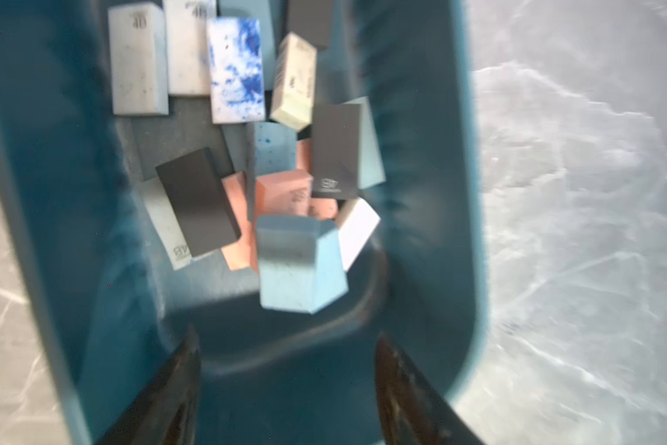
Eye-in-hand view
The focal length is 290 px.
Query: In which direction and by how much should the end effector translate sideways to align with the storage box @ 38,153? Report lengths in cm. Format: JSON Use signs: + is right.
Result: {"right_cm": -8.3}
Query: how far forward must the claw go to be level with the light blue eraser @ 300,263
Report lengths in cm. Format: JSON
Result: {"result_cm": 3.3}
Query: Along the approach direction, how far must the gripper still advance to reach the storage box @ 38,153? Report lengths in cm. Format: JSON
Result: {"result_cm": 2.8}
